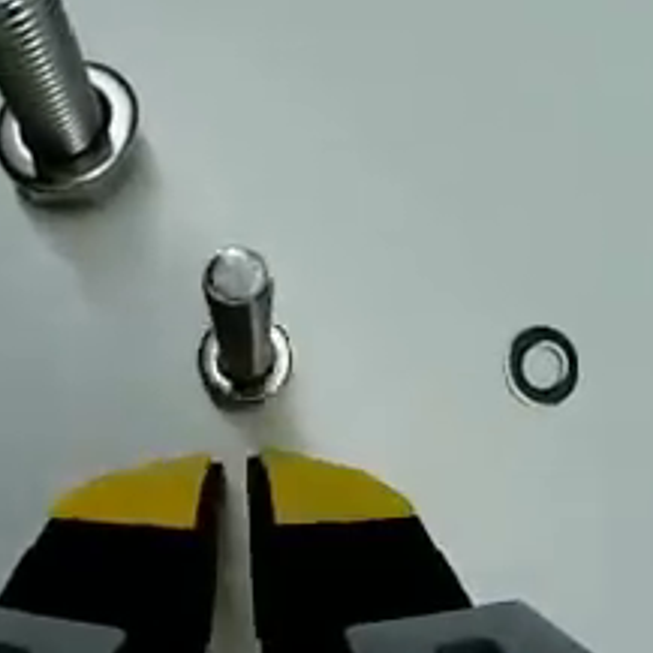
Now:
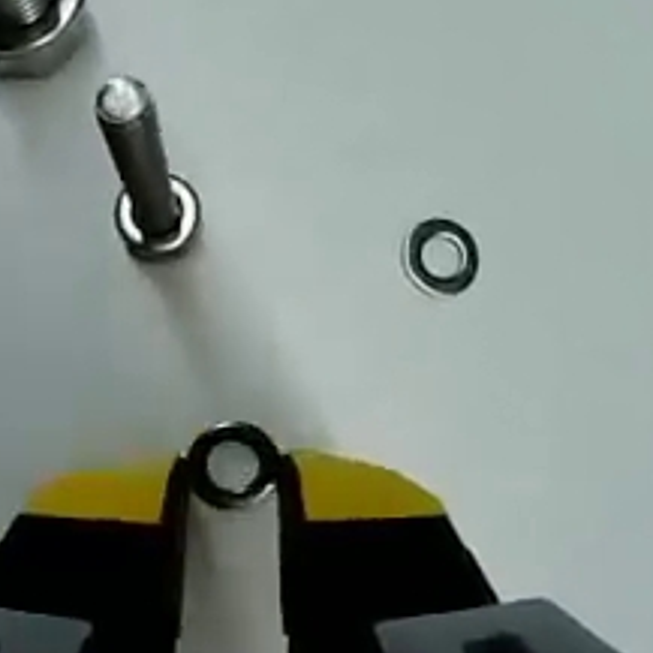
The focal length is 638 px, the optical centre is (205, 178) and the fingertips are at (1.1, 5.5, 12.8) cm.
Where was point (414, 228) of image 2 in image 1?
[513, 340]
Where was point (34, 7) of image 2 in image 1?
[82, 135]
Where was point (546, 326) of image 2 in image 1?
[642, 417]
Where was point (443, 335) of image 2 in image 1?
[547, 440]
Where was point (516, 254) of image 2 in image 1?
[609, 350]
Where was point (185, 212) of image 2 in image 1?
[279, 357]
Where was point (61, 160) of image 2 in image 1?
[119, 293]
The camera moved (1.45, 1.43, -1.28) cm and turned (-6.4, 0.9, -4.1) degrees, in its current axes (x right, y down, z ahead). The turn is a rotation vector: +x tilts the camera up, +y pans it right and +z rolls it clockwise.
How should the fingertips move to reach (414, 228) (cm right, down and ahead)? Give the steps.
Same point in image 1: (513, 340)
Lens distortion: too large to triangulate
Estimated depth ≈ 14.8 cm
Right of the camera ≈ 5.1 cm
Down from the camera ≈ 1.2 cm
Offset = (right, down, depth) - fingertips = (5.1, 1.2, 14.8) - (1.1, 5.5, 12.8) = (4.0, -4.3, 2.0) cm
Between the fingers? no
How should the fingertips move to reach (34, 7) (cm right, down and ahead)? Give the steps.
Same point in image 1: (82, 135)
Lens distortion: too large to triangulate
Estimated depth ≈ 15.1 cm
Right of the camera ≈ -4.2 cm
Down from the camera ≈ -4.3 cm
Offset = (right, down, depth) - fingertips = (-4.2, -4.3, 15.1) - (1.1, 5.5, 12.8) = (-5.3, -9.8, 2.3) cm
Between the fingers? no
